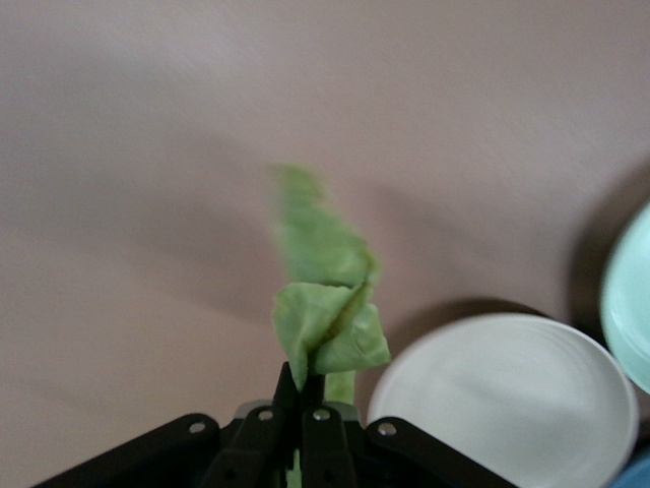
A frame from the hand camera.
Along the viewing direction, how far away is the beige plate at (508, 406)? I need it in mm.
Approx. 316 mm.
In this picture, how far from the camera is the lettuce at (326, 304)? I need it in mm.
Approx. 151 mm.
Tell me how far it is between the lettuce at (326, 304) and the surface at (545, 72). I need it in mm.
Approx. 220 mm.
what is distance between the surface at (48, 252) and the beige plate at (508, 406)
I need it in mm.
Approx. 394 mm.
